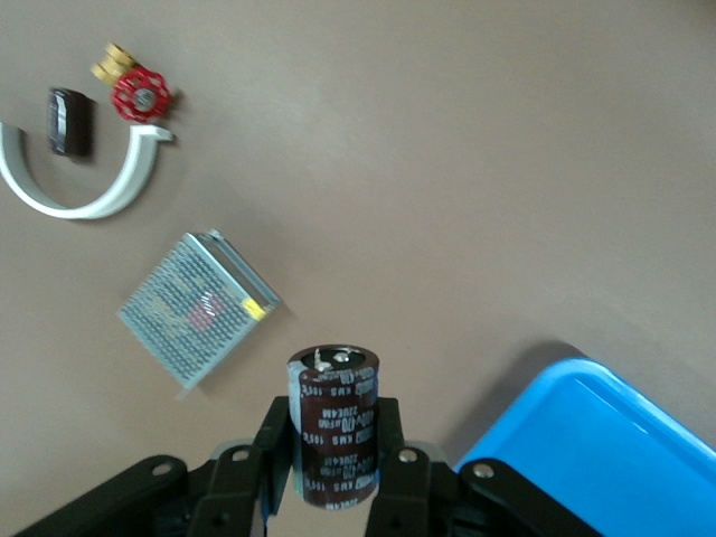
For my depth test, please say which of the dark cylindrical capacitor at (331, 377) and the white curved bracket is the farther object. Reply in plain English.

In this photo, of the dark cylindrical capacitor at (331, 377) and the white curved bracket, the more distant one is the white curved bracket.

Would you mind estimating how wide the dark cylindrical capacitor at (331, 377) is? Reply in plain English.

In reality, the dark cylindrical capacitor at (331, 377) is 26 mm wide.

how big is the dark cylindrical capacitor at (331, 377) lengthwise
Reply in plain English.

In the real world, the longest dimension of the dark cylindrical capacitor at (331, 377) is about 52 mm.

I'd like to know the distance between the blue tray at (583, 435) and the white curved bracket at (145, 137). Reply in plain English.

The direct distance between the blue tray at (583, 435) and the white curved bracket at (145, 137) works out to 483 mm.

